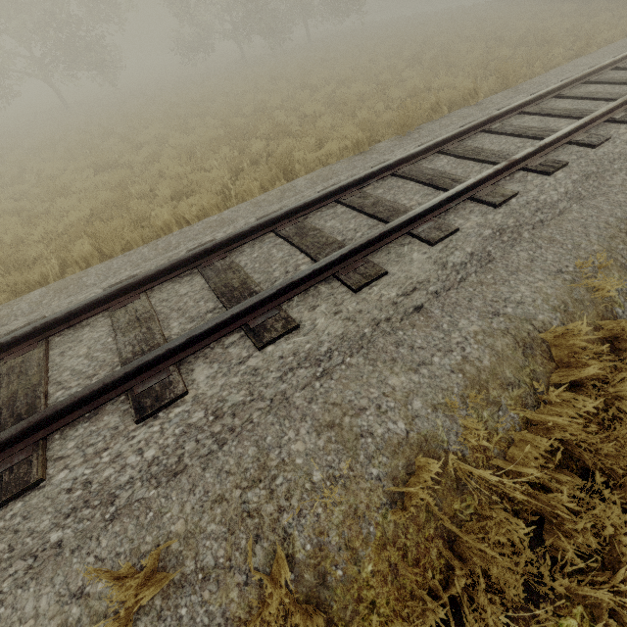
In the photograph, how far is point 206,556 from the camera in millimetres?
2105

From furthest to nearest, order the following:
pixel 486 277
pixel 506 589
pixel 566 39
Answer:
pixel 566 39 > pixel 486 277 > pixel 506 589

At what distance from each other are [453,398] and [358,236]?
8.20ft

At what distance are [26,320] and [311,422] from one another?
4217 millimetres

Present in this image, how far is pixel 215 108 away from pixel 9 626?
1819 cm

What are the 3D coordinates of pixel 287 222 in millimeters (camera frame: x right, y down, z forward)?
(-397, -1387, 4797)

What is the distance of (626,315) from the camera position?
319 centimetres

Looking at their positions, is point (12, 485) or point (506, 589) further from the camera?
point (12, 485)

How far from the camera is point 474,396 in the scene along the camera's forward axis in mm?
2666

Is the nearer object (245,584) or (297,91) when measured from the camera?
(245,584)

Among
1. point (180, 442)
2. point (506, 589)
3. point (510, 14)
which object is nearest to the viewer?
point (506, 589)

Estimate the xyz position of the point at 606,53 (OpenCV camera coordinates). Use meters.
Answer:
(9.02, -7.99, 9.63)

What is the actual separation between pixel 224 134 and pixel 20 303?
9.12 m

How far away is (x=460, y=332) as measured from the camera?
3055 millimetres

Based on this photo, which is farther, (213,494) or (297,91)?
(297,91)

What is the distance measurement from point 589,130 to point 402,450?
264 inches

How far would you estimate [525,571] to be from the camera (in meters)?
2.08

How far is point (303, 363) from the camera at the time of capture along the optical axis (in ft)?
9.83

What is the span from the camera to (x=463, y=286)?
11.5ft

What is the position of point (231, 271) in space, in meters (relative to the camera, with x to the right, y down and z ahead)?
(-1.07, -0.55, 4.11)

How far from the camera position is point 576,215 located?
4090 millimetres
